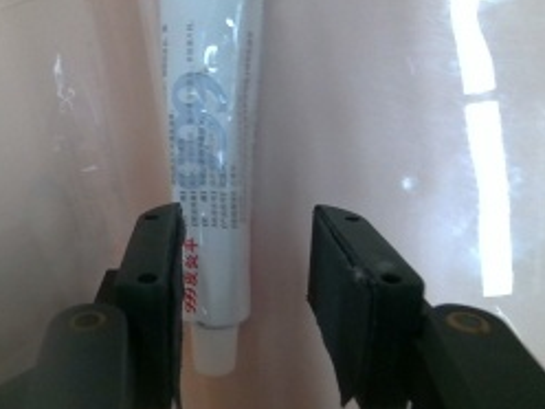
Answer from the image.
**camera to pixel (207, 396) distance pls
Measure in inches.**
Pixel (207, 396) sits about 6.7 inches away.

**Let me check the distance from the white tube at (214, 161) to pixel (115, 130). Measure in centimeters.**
It's about 3.9 centimeters.

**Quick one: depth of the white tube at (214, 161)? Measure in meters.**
The depth is 0.129 meters.

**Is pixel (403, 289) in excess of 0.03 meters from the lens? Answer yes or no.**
yes

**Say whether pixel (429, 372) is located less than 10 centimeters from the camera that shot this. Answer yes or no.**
yes

